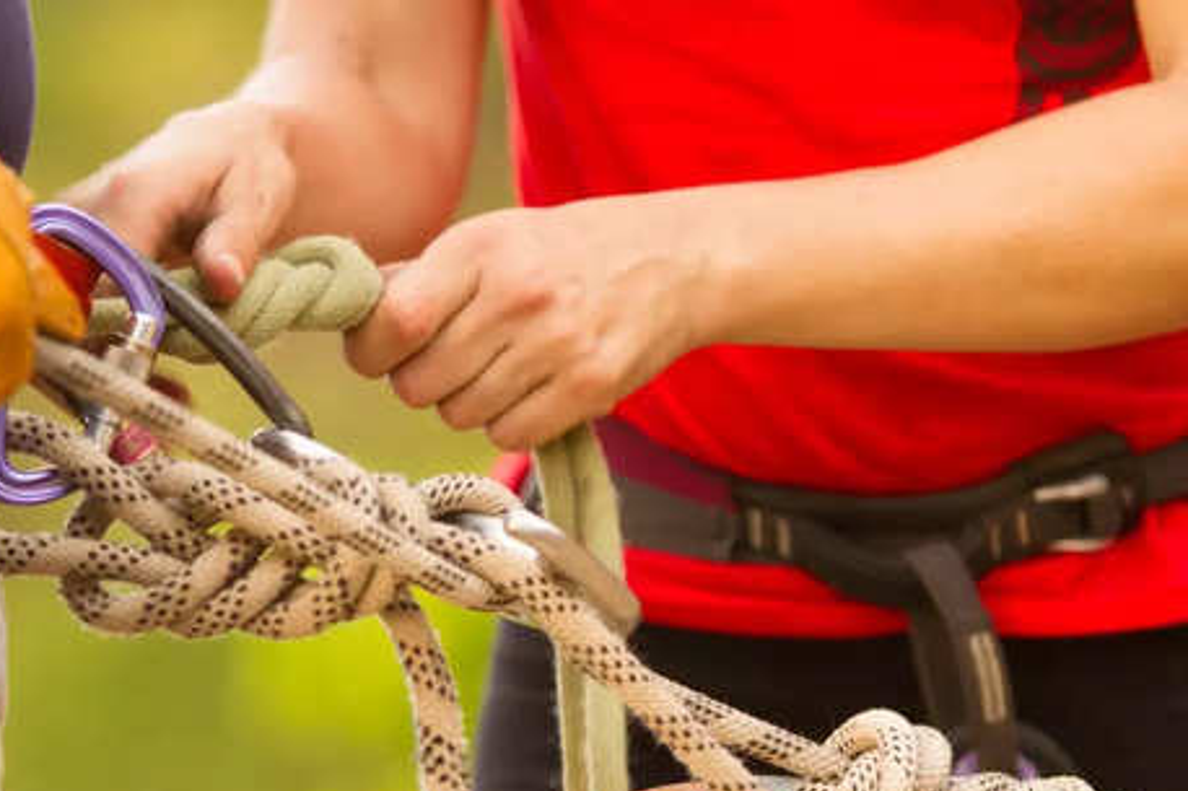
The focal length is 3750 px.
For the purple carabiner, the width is 0.06 metres.
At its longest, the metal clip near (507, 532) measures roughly 0.14 metres.
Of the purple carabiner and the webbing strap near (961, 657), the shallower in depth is the purple carabiner.
